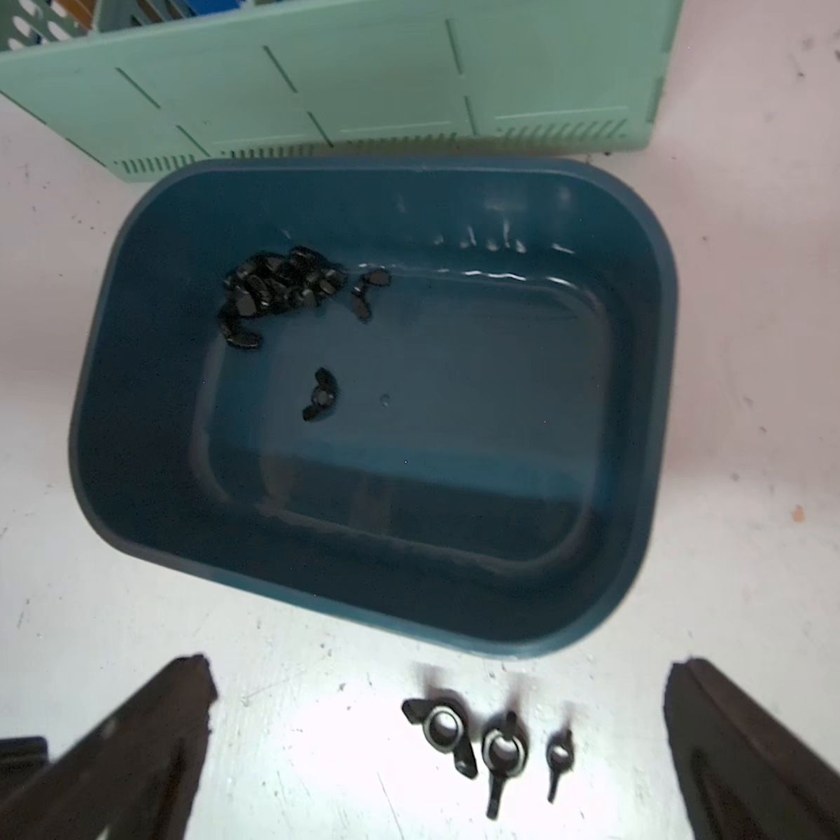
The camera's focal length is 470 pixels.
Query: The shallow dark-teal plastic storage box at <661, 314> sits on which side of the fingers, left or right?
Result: right
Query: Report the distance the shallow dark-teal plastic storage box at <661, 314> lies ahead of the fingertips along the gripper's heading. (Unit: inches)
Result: 3.7
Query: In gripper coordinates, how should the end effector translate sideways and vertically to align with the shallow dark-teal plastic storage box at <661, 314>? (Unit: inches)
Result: right by 2.7 and up by 1.9
